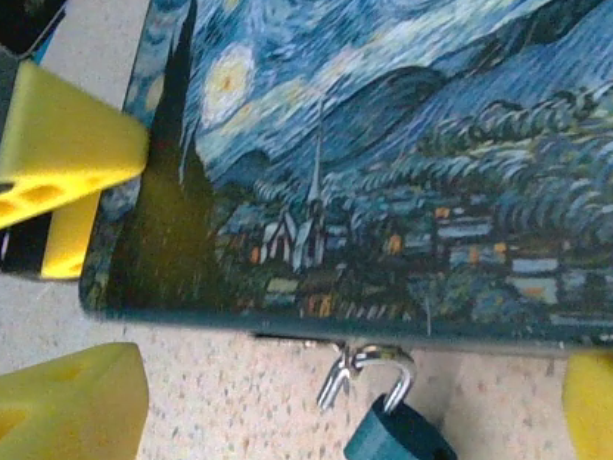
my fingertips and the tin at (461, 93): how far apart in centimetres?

roughly 4.9 cm

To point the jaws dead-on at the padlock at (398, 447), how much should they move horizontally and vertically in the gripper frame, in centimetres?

right 1.1 cm; down 5.2 cm

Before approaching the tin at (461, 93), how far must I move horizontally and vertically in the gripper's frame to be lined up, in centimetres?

right 1.8 cm; up 4.0 cm

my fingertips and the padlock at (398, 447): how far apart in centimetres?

roughly 5.9 cm

